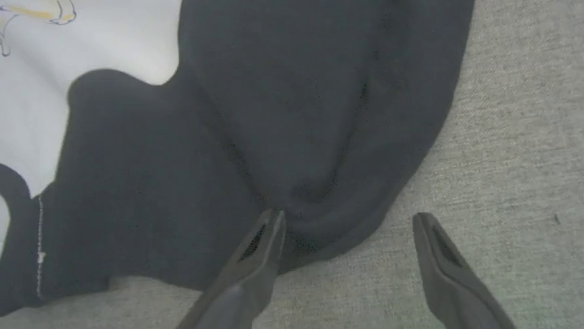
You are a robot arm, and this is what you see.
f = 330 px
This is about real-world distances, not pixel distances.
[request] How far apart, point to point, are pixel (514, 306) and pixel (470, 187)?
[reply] Approximately 1.6 inches
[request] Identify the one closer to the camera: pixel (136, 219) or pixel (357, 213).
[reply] Pixel (357, 213)
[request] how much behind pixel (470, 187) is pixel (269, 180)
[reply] Approximately 1.0 inches
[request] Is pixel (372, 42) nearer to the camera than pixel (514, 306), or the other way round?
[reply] Pixel (514, 306)
